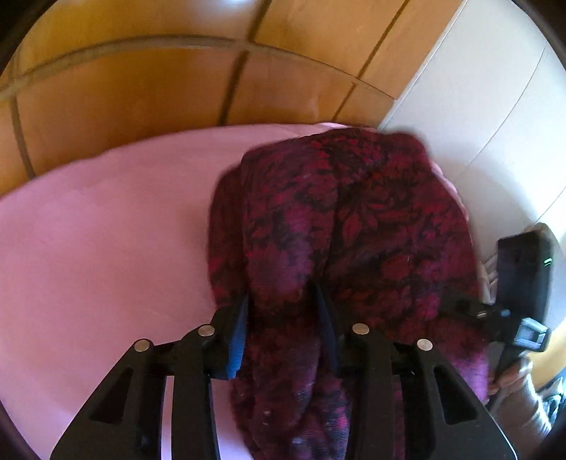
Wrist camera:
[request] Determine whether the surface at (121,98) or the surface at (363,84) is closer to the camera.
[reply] the surface at (121,98)
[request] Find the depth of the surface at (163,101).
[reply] 23.7 cm
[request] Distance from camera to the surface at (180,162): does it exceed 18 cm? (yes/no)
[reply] yes
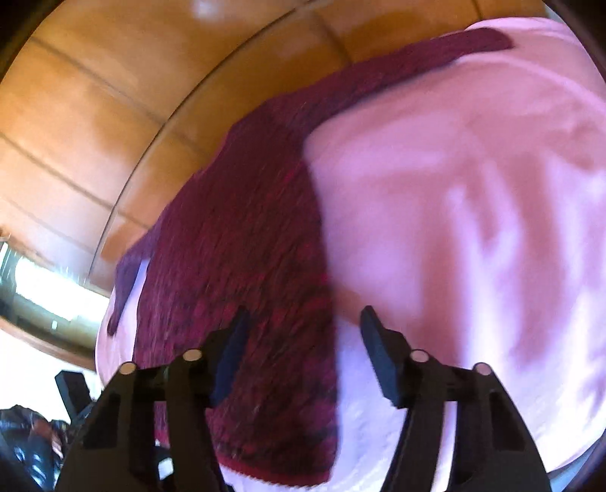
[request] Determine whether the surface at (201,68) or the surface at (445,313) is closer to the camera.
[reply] the surface at (445,313)
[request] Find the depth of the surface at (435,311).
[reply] 10.3 cm
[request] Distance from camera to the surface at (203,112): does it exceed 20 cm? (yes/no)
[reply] yes
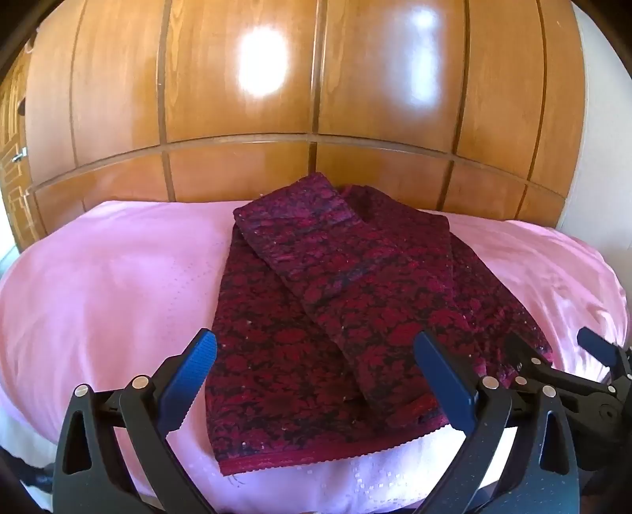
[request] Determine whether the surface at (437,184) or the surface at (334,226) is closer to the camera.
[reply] the surface at (334,226)
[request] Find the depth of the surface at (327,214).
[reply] 37.3 cm
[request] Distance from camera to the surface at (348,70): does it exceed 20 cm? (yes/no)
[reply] yes
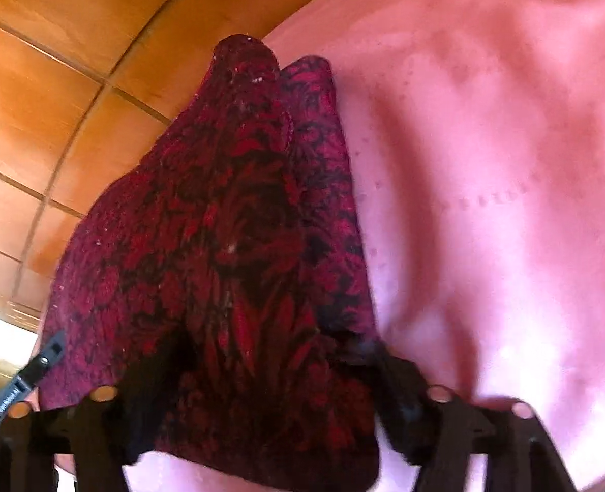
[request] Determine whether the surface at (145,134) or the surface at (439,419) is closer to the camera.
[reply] the surface at (439,419)
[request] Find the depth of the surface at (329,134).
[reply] 14.9 cm
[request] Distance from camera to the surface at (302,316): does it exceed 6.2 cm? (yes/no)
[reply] yes
